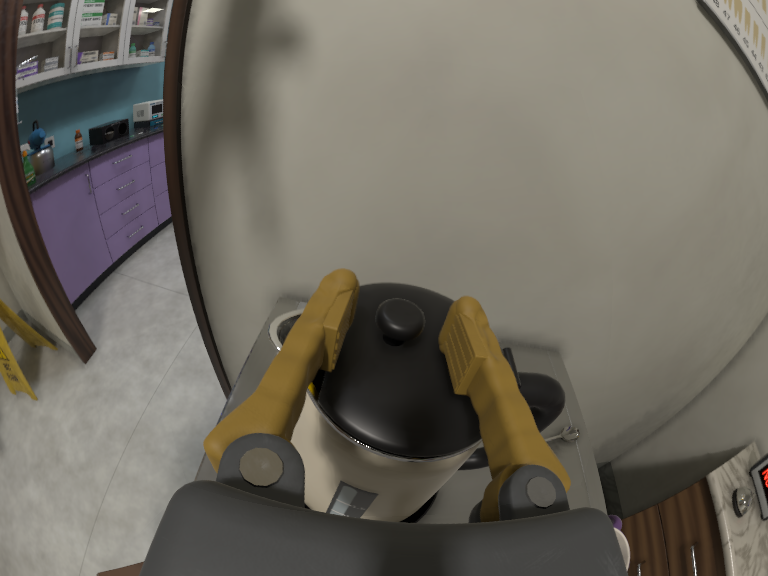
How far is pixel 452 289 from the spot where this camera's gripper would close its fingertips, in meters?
0.319

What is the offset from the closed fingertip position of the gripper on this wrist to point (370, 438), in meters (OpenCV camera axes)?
(-0.014, 0.051, -0.026)

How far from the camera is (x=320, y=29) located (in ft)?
0.763

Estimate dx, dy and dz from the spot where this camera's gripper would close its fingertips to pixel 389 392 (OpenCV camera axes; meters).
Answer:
(-0.006, 0.035, -0.011)

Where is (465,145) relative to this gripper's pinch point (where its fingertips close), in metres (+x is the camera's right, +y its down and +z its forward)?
(0.089, -0.180, 0.173)

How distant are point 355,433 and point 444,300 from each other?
0.107 metres

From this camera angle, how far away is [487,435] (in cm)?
8.3

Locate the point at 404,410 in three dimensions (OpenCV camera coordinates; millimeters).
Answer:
(9, 53, 119)

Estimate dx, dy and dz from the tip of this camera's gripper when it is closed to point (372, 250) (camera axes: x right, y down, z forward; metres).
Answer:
(-0.024, -0.064, 0.274)

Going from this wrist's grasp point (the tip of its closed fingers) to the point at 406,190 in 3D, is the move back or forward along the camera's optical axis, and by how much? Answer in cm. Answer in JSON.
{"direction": "forward", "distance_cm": 21.6}

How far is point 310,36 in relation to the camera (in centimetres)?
23.8

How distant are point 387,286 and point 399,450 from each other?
0.105 meters

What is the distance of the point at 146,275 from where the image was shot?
151.6 centimetres

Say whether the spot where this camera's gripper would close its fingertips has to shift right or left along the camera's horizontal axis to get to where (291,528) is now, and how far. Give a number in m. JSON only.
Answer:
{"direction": "left", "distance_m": 0.021}

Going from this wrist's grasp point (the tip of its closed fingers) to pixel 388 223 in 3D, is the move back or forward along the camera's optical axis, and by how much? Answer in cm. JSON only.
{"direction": "forward", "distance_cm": 24.7}

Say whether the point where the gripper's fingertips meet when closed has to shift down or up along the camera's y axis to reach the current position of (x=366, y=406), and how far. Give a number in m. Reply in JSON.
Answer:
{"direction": "down", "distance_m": 0.040}

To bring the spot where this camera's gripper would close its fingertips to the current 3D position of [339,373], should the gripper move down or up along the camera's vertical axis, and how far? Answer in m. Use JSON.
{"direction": "down", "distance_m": 0.028}

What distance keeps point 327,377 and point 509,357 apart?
10.7 cm

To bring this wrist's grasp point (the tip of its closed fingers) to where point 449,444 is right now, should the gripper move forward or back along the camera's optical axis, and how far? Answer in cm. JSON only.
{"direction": "back", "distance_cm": 2.3}

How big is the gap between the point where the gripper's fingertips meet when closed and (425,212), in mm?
261
